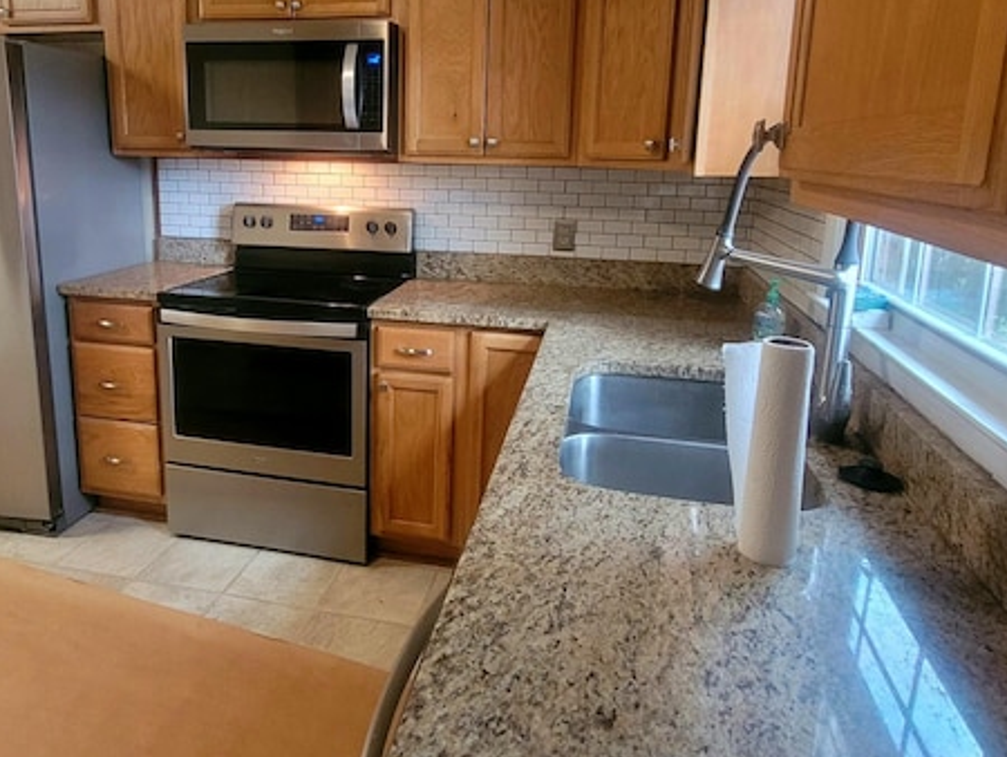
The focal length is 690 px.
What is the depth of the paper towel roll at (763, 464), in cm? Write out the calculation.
Endpoints: (769, 337), (768, 566)
True size ≈ 29.5 cm
Apparent size = √((769 − 768)² + (566 − 337)²) = 229 px
Depth = focal length × true size ÷ apparent size = 690 × 29.5 ÷ 229 = 88.9 cm
